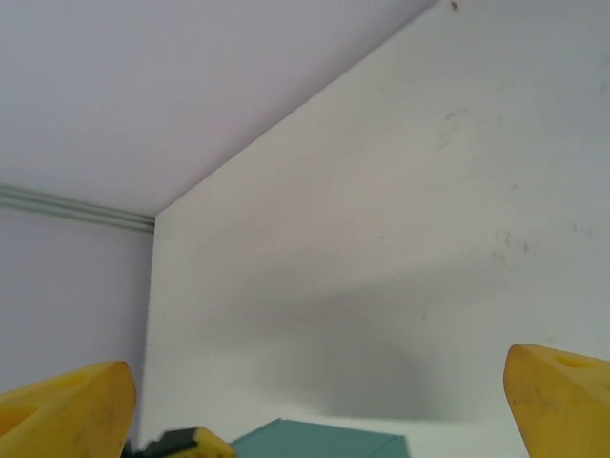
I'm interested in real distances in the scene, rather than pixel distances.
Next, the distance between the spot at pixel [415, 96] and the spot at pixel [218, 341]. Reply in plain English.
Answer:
From the spot at pixel [415, 96] to the spot at pixel [218, 341] it is 44.8 centimetres.
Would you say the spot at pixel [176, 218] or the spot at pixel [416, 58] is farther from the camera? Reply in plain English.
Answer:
Between the spot at pixel [176, 218] and the spot at pixel [416, 58], the more distant from the lens is the spot at pixel [176, 218].
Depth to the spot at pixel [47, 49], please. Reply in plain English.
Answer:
The camera depth at the spot at pixel [47, 49] is 40.6 centimetres.
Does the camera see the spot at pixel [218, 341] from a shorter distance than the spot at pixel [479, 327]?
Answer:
no
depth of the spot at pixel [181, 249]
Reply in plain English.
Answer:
The distance between the lens and the spot at pixel [181, 249] is 74.6 centimetres.
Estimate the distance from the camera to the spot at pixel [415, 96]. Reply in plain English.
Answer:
The camera is separated from the spot at pixel [415, 96] by 39.1 centimetres.
